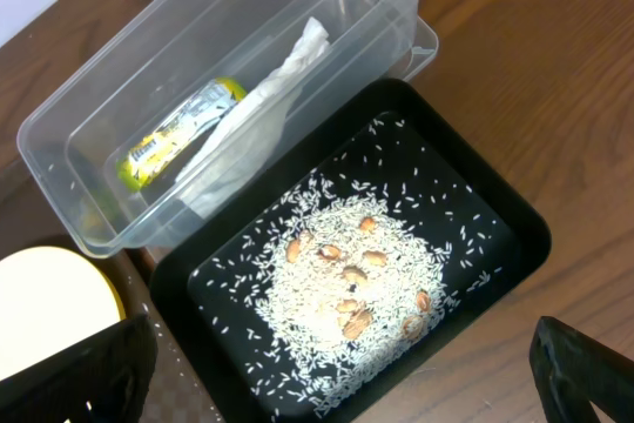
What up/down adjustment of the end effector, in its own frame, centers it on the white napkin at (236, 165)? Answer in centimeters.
You'd move 2.3 centimetres down.
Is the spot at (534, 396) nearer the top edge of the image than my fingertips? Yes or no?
No.
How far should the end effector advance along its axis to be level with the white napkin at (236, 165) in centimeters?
22.0 centimetres in the pointing direction.
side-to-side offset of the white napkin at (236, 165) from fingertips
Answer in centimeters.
About 8.3 centimetres to the left.
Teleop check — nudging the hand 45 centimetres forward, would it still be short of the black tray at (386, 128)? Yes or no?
No
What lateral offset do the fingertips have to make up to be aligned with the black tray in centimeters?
4.1 centimetres to the right.
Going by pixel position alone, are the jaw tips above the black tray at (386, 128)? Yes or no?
No.
